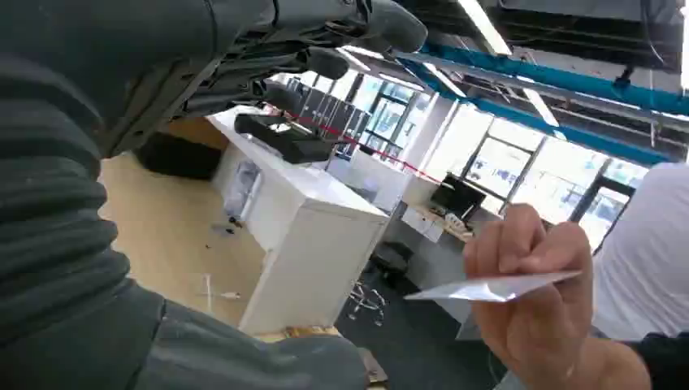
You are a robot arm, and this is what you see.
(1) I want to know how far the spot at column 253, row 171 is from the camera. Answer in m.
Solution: Approximately 0.867 m.
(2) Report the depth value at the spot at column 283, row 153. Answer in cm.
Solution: Approximately 67.6 cm.
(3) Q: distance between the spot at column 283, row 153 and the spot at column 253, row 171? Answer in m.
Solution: Approximately 0.220 m.
